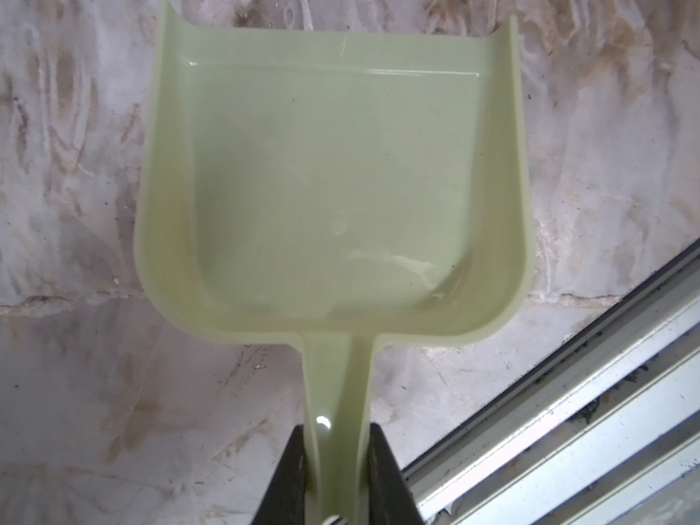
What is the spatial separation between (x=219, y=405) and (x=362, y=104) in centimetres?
14.4

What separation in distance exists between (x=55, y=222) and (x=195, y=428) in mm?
118

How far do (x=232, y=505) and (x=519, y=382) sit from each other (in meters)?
0.153

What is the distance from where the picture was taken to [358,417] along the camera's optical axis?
3.07 inches

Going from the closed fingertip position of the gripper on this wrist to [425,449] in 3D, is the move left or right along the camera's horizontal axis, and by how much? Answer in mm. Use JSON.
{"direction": "right", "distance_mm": 42}

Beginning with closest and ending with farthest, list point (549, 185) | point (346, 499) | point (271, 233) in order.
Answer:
point (346, 499)
point (271, 233)
point (549, 185)

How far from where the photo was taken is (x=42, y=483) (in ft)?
0.484

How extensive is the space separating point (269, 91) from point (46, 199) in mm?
124

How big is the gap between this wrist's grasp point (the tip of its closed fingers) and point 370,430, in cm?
2.1

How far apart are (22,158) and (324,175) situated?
15.3cm

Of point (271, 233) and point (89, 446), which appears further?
point (89, 446)

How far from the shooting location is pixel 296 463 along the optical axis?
6.9 cm

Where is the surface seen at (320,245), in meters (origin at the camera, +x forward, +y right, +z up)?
(0.110, -0.011, 0.005)

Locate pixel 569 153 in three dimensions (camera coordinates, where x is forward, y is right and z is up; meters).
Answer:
(0.128, 0.089, 0.041)

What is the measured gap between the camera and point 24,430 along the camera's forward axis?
0.479ft

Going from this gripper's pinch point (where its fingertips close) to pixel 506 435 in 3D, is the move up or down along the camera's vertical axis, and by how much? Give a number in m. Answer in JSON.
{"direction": "down", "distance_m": 0.019}

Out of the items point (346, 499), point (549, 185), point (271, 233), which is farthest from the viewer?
point (549, 185)

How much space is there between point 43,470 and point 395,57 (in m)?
0.262

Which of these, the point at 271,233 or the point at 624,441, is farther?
the point at 624,441

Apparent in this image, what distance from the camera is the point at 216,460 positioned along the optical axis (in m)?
0.143

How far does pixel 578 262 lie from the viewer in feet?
0.429

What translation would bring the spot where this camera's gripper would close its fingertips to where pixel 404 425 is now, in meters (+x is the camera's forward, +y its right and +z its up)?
(0.047, 0.032, -0.017)

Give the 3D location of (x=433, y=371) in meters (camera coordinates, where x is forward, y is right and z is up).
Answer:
(0.136, 0.038, -0.047)

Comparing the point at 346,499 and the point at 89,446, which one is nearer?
the point at 346,499

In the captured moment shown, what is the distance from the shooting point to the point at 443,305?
109 mm

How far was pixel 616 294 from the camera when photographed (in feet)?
0.431

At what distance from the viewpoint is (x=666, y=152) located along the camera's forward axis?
12.7 centimetres
